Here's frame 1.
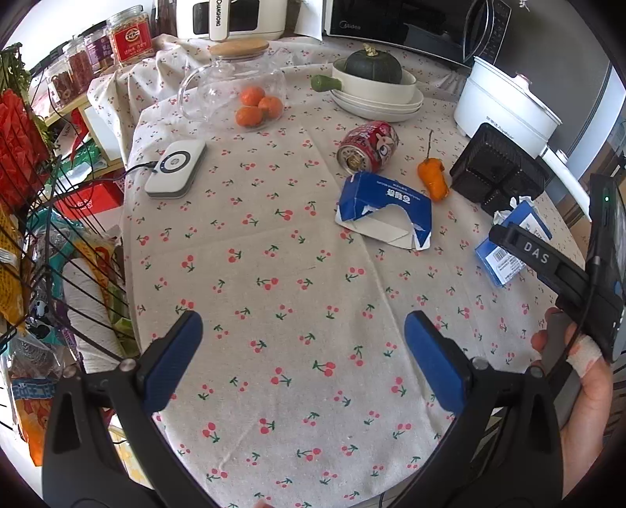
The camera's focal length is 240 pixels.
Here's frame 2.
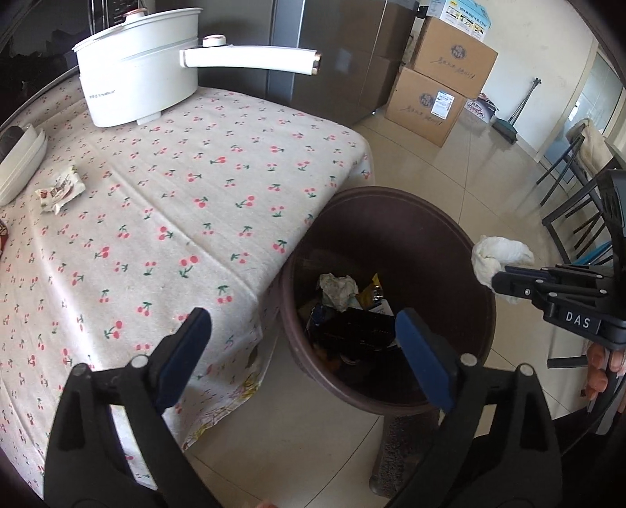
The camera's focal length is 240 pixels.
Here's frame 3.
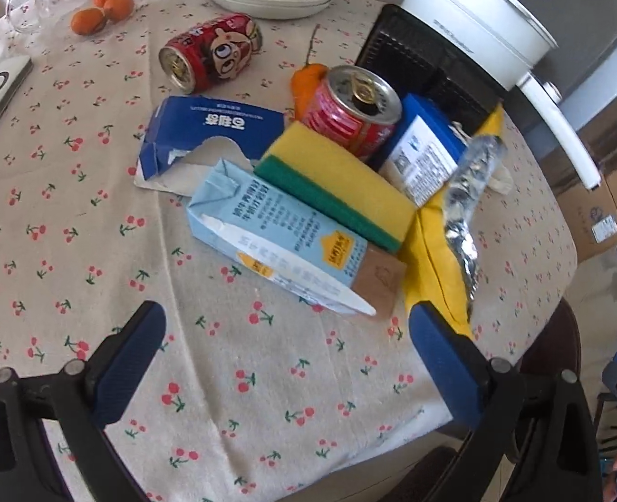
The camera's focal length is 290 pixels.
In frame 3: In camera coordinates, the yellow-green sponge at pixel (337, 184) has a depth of 14.0 cm.
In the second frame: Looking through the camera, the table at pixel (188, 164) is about 23.2 cm away.
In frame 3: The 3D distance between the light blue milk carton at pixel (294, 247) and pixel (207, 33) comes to 18.7 cm.
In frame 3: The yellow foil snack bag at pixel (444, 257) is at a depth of 15.7 cm.
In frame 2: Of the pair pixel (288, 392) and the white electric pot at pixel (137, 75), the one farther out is pixel (288, 392).
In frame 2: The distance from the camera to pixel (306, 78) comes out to 43.0 cm.
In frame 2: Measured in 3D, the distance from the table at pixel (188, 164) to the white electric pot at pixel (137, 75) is 19.0 cm.
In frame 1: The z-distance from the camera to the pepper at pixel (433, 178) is 26.3 cm.
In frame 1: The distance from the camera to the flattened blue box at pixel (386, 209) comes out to 23.8 cm.
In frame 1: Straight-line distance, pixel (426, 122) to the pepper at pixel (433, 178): 20.7 cm.
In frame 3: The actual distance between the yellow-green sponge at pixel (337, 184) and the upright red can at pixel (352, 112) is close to 4.0 cm.
